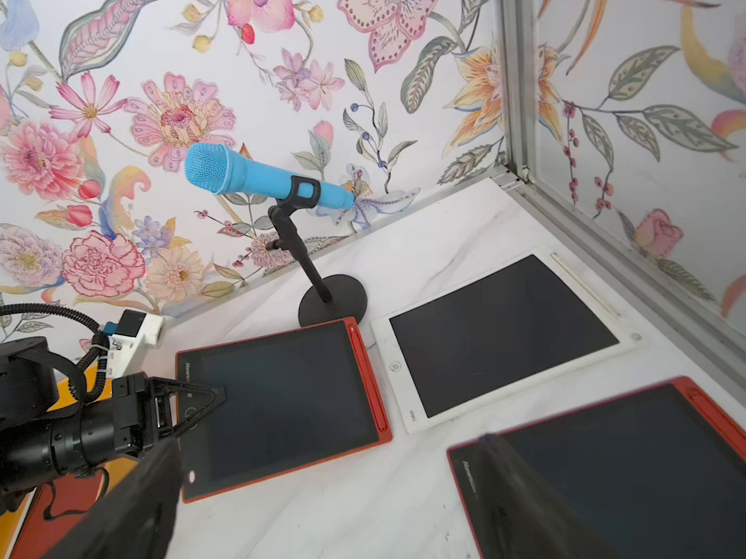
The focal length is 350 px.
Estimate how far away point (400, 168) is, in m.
0.612
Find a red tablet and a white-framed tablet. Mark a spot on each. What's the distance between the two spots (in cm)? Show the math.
Red tablet: pixel (300, 413), depth ~ 40.6 cm
White-framed tablet: pixel (537, 324), depth ~ 40.7 cm
Offset in the image plane ~ 29.2 cm
Depth offset = 40.7 - 40.6 = 0.1 cm
Total distance = sqrt(offset in the image plane**2 + depth offset**2) = sqrt(29.2**2 + 0.1**2) = 29.2 cm
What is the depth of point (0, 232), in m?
0.579
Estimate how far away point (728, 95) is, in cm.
29.7
